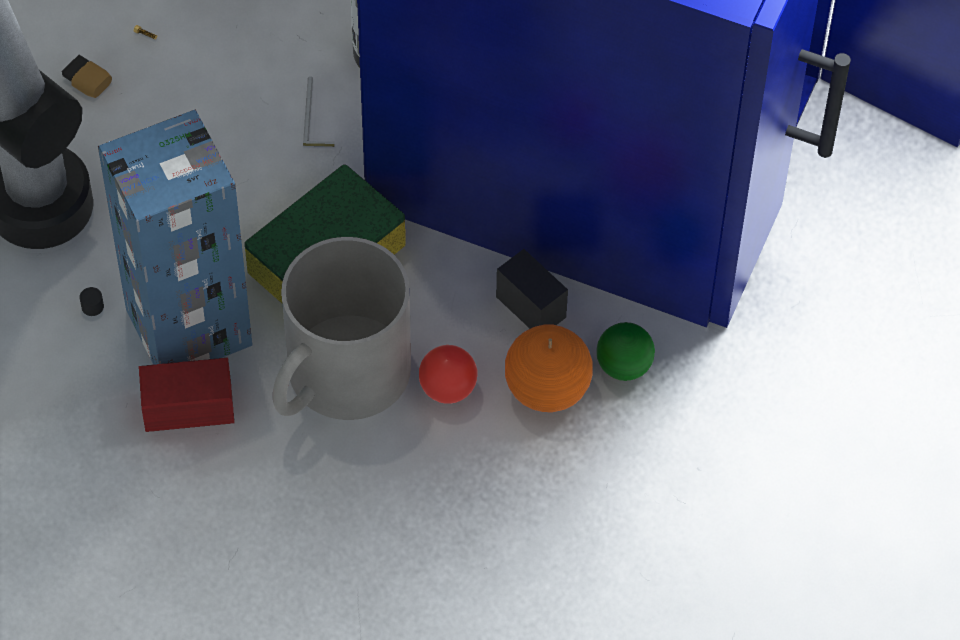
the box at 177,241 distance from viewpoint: 1.99 m
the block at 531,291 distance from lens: 2.13 m
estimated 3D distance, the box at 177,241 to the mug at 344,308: 0.19 m
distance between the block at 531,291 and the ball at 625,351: 0.09 m
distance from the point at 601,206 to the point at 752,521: 0.25 m
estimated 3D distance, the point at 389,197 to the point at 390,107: 0.12 m
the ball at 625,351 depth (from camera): 2.10 m
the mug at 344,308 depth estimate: 2.15 m
